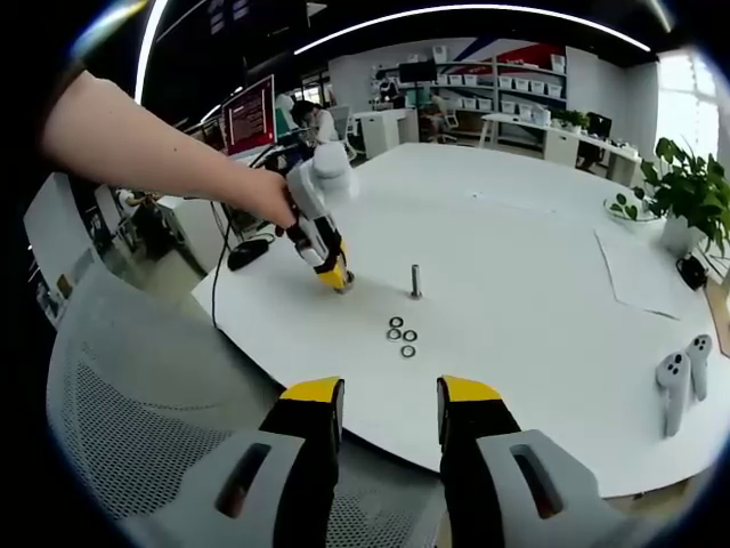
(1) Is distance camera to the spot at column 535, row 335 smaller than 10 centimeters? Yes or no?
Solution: no
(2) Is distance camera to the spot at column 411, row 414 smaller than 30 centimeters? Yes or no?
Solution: yes
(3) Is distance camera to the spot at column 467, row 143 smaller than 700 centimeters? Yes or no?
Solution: yes
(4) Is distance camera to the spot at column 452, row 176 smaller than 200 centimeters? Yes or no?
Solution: yes
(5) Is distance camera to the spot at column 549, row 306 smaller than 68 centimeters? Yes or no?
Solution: yes
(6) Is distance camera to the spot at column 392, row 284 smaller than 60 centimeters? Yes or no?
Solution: yes
